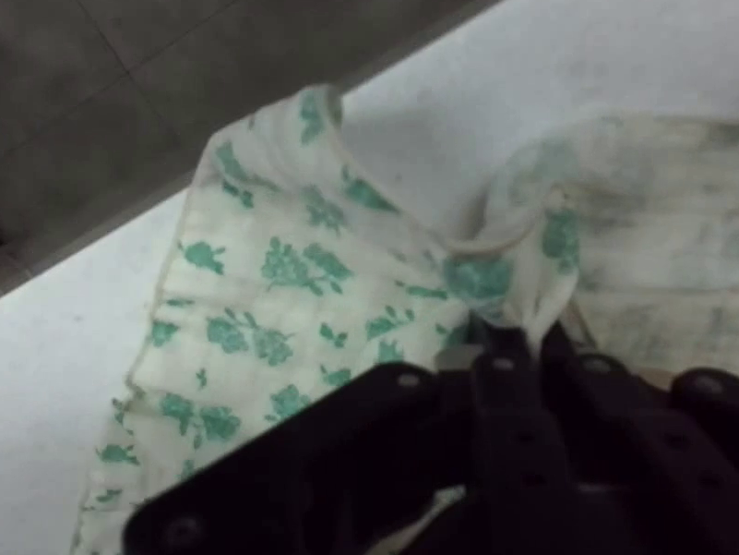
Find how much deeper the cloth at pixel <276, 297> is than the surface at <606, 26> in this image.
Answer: The depth offset of the cloth at pixel <276, 297> relative to the surface at <606, 26> is 3.4 cm.
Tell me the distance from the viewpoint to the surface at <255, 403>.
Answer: Looking through the camera, the surface at <255, 403> is about 19.6 cm away.
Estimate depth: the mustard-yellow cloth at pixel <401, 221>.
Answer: I'd need a view that shows the mustard-yellow cloth, and this one doesn't.
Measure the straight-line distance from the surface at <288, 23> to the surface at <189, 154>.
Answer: The surface at <288, 23> and the surface at <189, 154> are 29.1 cm apart.
